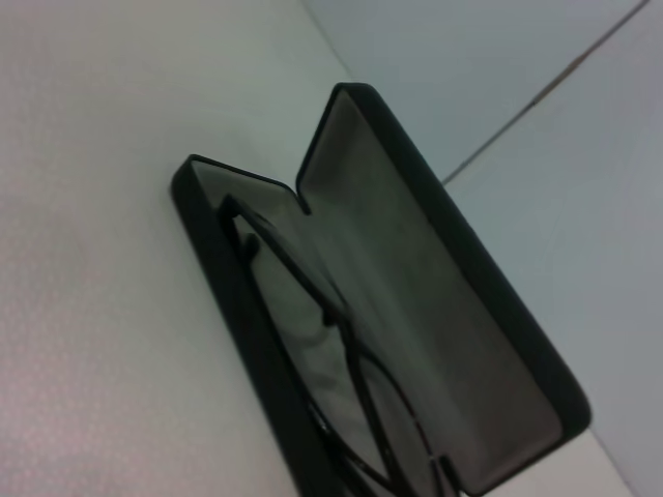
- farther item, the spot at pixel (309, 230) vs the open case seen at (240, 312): The spot at pixel (309, 230)
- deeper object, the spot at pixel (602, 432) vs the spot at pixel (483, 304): The spot at pixel (602, 432)
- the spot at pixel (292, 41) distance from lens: 47.8 cm
